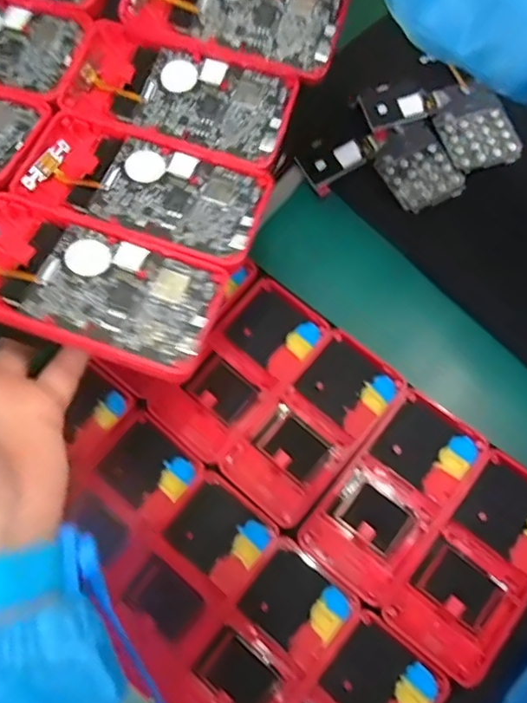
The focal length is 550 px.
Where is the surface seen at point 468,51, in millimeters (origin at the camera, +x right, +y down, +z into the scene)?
(97, -142, 261)

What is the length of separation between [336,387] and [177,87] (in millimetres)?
203

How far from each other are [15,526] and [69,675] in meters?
0.06

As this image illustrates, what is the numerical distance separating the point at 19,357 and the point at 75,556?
0.351 ft

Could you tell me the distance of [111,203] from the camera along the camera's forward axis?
0.28 meters

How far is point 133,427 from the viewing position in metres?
0.37

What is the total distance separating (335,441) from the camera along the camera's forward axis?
0.36m

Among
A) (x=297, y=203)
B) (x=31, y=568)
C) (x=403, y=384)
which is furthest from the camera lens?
(x=297, y=203)

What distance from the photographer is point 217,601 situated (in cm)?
33.2

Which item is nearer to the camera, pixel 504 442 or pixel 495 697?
pixel 495 697

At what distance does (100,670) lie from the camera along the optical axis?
0.670 feet

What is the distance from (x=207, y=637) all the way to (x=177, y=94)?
32.1 cm

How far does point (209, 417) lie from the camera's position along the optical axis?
1.202 feet

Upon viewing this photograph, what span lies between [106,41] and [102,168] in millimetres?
87

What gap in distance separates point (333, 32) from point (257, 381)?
0.695 ft

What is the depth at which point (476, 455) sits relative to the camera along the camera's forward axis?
13.44 inches

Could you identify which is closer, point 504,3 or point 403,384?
point 504,3

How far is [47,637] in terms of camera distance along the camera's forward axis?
19.9 centimetres

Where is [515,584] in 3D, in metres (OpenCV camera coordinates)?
(0.145, 0.134, 0.316)

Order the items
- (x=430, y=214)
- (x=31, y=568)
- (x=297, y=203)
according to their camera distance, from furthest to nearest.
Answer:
(x=297, y=203) > (x=430, y=214) > (x=31, y=568)

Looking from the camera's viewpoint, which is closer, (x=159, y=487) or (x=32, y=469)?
(x=32, y=469)

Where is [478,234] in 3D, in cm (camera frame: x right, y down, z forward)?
(16.2, -8.8, 41.6)

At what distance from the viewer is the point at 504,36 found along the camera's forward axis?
24.5cm
